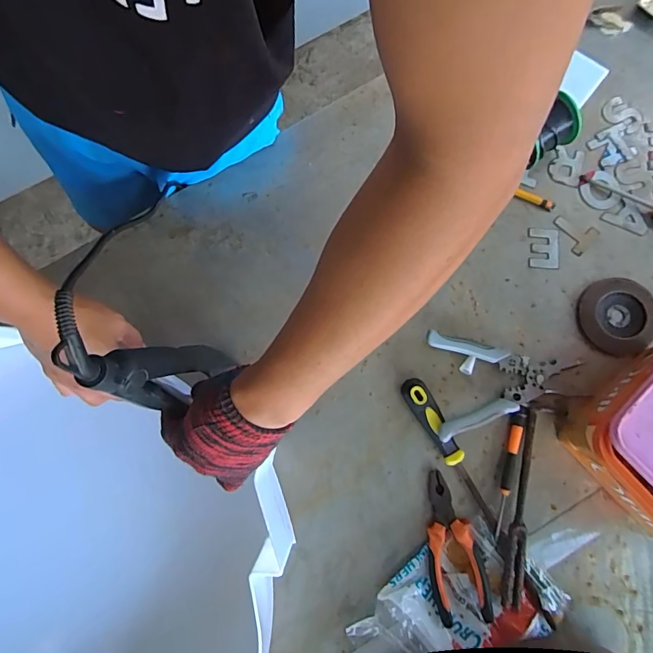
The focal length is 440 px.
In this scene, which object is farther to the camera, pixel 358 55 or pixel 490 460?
pixel 358 55

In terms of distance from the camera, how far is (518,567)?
48.7 cm

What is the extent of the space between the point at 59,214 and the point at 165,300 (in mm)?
1102

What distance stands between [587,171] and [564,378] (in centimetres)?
27.7

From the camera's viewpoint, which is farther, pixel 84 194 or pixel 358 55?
pixel 358 55

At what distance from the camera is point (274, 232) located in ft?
1.93

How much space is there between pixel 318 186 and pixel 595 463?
462 mm

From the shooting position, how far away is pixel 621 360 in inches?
21.16

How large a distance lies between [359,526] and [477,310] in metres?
0.30

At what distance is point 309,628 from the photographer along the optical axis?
49.8 centimetres

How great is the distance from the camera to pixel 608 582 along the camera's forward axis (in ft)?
1.66

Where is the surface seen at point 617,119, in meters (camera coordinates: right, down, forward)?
(0.394, -0.280, 0.598)

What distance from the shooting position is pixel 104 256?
22.77 inches

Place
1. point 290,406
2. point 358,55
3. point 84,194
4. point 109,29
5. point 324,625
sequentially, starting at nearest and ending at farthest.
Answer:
point 109,29 < point 290,406 < point 324,625 < point 84,194 < point 358,55

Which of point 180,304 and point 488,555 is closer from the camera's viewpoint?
point 488,555

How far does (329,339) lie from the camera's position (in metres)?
0.30

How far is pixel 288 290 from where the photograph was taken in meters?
0.58

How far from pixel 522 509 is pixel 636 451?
14.6 cm

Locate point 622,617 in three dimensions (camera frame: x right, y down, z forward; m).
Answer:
(0.335, 0.329, 0.500)

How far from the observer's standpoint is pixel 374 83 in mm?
614

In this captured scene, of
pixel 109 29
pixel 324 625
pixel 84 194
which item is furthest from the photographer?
pixel 84 194

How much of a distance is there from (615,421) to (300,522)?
34.8 cm

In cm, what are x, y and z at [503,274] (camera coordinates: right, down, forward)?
(22.7, -6.7, 56.7)
